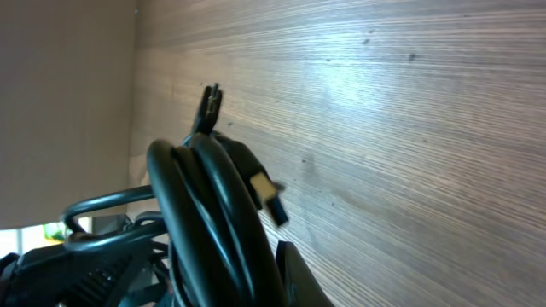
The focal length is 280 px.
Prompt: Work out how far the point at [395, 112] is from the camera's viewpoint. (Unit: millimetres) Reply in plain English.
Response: The point at [395, 112] sits 272 millimeters from the camera.

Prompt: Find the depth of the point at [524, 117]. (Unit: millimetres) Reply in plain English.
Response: The distance from the camera to the point at [524, 117] is 205 millimeters.

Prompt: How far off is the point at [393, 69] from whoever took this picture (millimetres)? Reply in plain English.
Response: The depth of the point at [393, 69] is 271 millimeters.

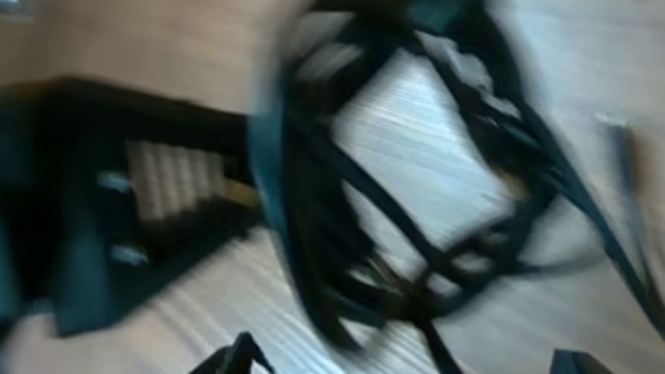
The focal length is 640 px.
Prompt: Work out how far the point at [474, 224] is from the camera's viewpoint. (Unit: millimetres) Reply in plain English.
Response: The point at [474, 224] sits 417 millimeters from the camera.

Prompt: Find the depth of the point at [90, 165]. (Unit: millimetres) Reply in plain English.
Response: The distance from the camera to the point at [90, 165] is 170 millimeters.

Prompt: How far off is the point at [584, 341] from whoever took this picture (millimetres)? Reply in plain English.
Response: The depth of the point at [584, 341] is 363 millimeters.

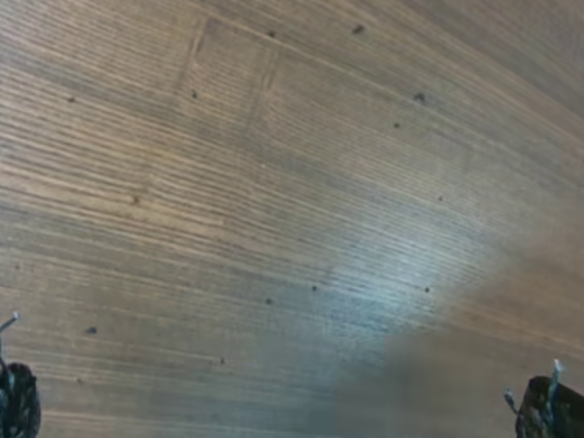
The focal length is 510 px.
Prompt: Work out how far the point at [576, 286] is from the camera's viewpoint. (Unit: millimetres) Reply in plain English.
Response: The point at [576, 286] sits 357 millimeters from the camera.

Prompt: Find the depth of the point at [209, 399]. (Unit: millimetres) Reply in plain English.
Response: The distance from the camera to the point at [209, 399] is 247 millimeters.

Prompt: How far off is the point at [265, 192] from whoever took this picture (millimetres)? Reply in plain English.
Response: The depth of the point at [265, 192] is 243 millimeters.

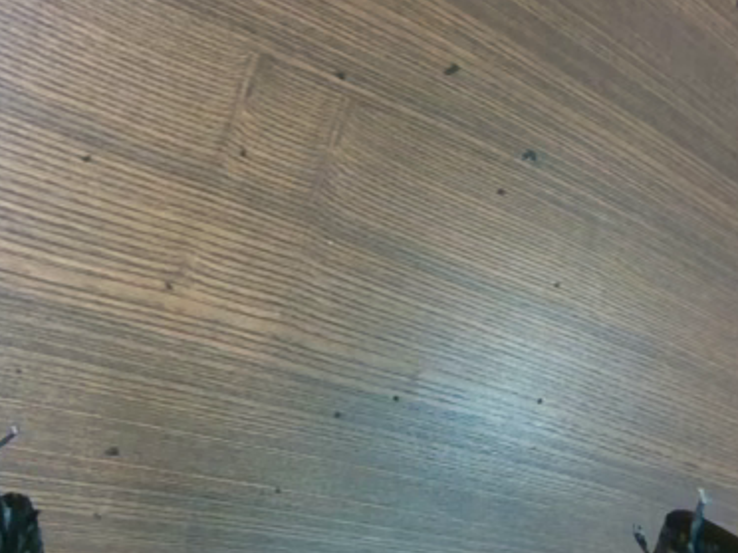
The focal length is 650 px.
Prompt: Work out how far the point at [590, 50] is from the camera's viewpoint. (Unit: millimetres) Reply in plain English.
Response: The point at [590, 50] sits 284 millimeters from the camera.

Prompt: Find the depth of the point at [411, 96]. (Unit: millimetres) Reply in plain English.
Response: The distance from the camera to the point at [411, 96] is 250 millimeters.

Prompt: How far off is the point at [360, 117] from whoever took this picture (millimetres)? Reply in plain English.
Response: The depth of the point at [360, 117] is 241 millimeters.

